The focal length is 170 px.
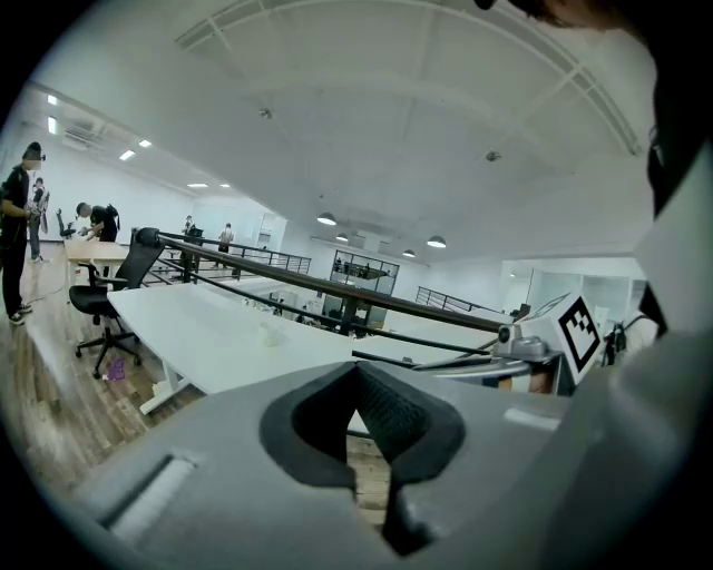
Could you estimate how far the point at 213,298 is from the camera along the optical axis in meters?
0.821

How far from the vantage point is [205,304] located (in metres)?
0.722

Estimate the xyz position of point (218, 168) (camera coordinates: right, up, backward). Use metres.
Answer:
(-2.385, 1.989, -2.085)

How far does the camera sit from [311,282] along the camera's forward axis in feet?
3.179

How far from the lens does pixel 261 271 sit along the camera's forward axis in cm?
98.1

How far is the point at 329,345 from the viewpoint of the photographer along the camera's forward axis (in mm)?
743

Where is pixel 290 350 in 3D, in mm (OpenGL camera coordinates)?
(-261, -264, -611)

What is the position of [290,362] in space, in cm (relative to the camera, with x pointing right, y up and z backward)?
(-23.1, -27.7, -53.2)

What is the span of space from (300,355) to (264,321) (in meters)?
0.330

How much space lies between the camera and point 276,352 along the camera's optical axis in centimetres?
56.5

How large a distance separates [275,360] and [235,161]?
3603 mm

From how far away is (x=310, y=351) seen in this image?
647mm

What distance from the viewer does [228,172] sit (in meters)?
2.304

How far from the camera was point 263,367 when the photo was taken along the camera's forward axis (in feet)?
1.506
